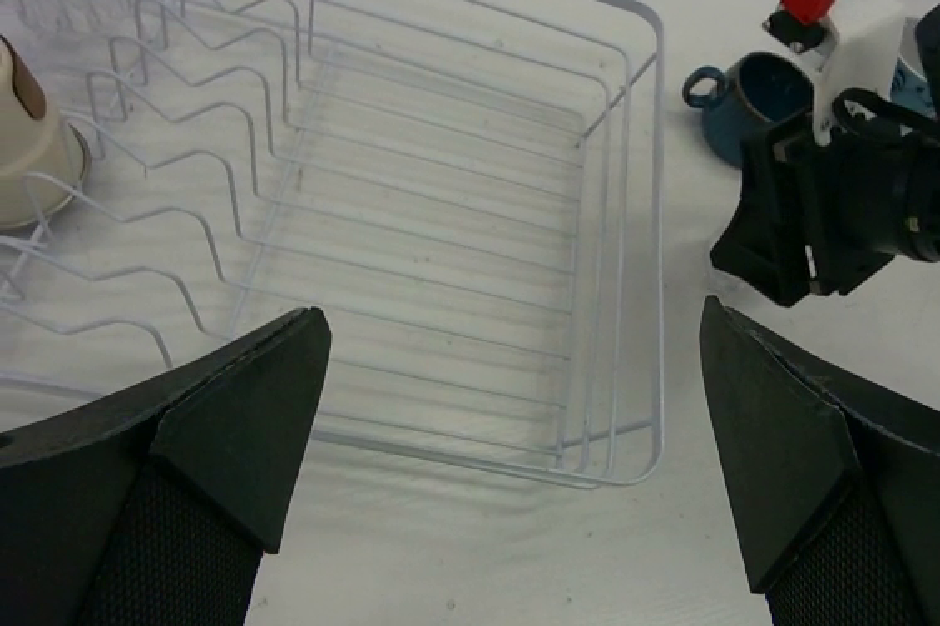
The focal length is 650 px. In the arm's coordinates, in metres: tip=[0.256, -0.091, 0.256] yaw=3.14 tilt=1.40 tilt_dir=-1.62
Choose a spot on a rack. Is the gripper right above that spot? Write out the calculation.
Rack: at (383, 144)
Going straight down, the gripper lands at: (403, 522)
Error right in the picture ≈ -0.040 m
Error up in the picture ≈ 0.243 m
Picture right, in the arm's axes = (cos(yaw), sin(yaw)) = (cos(3.14), sin(3.14)) = (-1.000, 0.002)
Picture up, in the arm's axes = (-sin(yaw), cos(yaw)) = (-0.002, -1.000)
Move = error right × picture right + error up × picture up = -0.040 × (-1.000, 0.002) + 0.243 × (-0.002, -1.000) = (0.040, -0.243) m
Goal = tip + move = (0.256, -0.091) + (0.040, -0.243) = (0.296, -0.334) m
Distance to move = √(0.040² + (-0.243)²) = 0.246 m
Lined up (within 0.02 m)? 0.246 ≥ 0.02, so no
